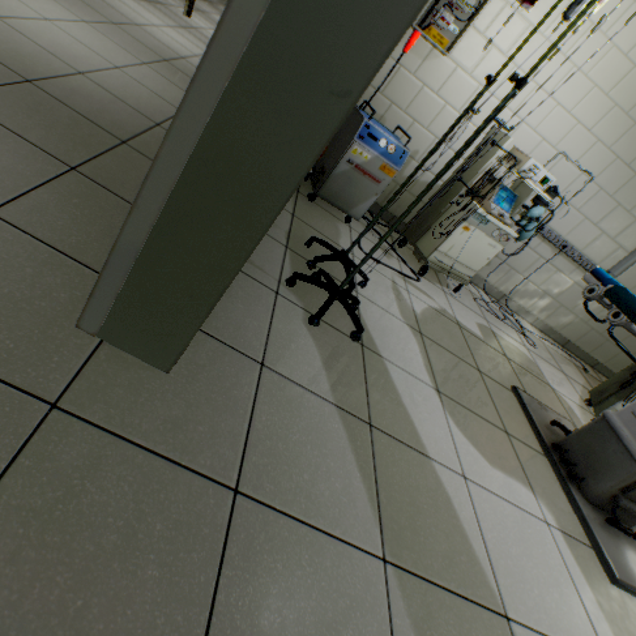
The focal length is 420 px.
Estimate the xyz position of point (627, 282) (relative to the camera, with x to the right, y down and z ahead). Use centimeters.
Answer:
(310, -37, 447)

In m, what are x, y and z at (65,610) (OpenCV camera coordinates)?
(-0.45, 0.52, 0.74)

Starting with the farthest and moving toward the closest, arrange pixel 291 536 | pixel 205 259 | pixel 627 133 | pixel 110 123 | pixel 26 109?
pixel 627 133
pixel 110 123
pixel 26 109
pixel 291 536
pixel 205 259

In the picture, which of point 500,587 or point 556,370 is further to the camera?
point 556,370

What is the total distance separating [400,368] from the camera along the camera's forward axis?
2162mm

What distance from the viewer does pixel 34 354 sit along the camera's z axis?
1.00 m

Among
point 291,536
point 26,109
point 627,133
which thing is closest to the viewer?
point 291,536

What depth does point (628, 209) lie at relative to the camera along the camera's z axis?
4.03m

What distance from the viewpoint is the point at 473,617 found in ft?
4.40

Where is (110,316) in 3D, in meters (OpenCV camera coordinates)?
(-0.57, -0.01, 1.11)

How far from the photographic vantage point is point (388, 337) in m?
2.33

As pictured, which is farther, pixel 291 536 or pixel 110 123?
pixel 110 123

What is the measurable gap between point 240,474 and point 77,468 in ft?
1.37

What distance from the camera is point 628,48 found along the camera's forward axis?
3303mm

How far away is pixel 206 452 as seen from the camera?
1.13 metres

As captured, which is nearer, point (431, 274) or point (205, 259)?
point (205, 259)

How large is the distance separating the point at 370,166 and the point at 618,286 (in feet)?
5.48

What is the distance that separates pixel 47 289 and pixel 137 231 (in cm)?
42

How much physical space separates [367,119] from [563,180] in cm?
212

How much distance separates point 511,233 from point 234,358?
9.34 ft

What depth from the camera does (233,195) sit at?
0.91 meters

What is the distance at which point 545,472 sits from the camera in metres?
2.36

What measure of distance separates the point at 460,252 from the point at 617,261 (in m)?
1.97
